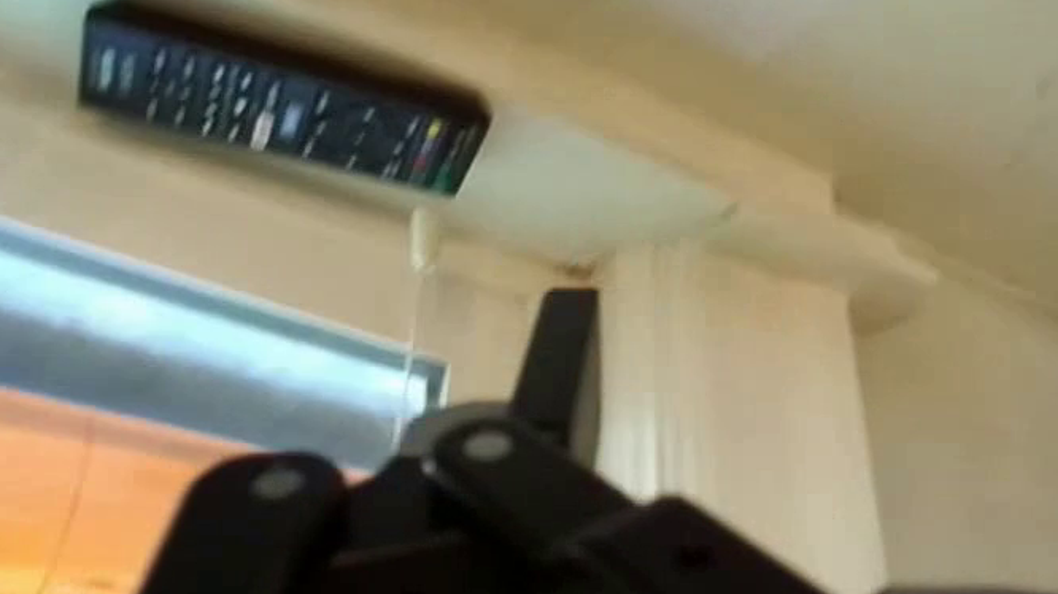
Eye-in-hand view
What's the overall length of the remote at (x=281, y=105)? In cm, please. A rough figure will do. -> 13 centimetres
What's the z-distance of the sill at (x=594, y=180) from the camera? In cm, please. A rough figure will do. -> 46 centimetres
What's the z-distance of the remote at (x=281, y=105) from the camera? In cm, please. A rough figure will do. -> 40 centimetres
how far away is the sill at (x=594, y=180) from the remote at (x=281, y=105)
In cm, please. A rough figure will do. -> 12 centimetres
